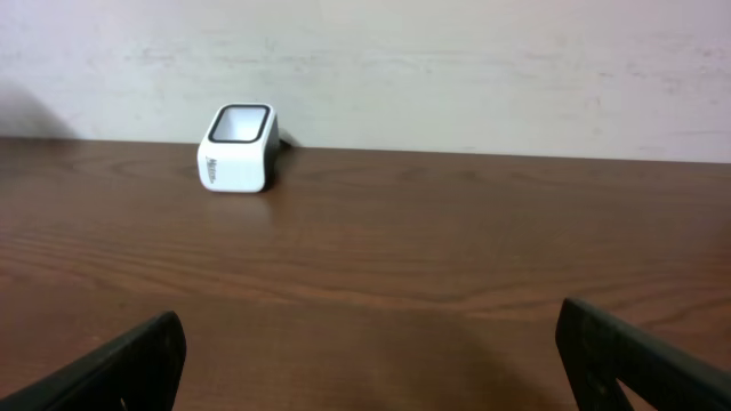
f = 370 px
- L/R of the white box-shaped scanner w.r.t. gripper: left
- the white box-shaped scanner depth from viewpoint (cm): 47.0
